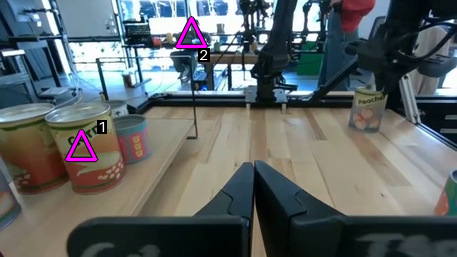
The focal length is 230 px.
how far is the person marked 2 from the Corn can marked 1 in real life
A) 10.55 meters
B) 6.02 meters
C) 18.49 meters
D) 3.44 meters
D
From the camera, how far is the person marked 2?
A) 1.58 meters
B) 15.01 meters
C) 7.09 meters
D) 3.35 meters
D
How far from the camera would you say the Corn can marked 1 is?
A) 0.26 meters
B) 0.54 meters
A
